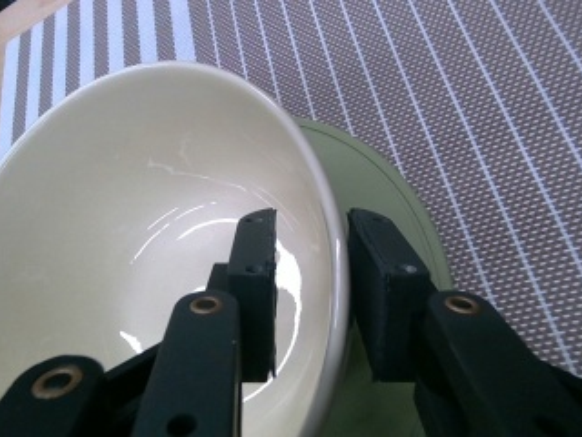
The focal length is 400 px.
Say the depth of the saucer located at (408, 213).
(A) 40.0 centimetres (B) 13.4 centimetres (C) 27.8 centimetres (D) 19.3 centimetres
B
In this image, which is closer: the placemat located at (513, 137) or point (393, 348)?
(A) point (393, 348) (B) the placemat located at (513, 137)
A
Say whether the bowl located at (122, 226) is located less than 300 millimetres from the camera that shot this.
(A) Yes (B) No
A
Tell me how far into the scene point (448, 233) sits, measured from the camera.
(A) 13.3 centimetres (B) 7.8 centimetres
A
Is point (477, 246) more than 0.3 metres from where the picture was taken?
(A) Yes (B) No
B
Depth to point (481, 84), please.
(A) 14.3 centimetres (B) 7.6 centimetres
A
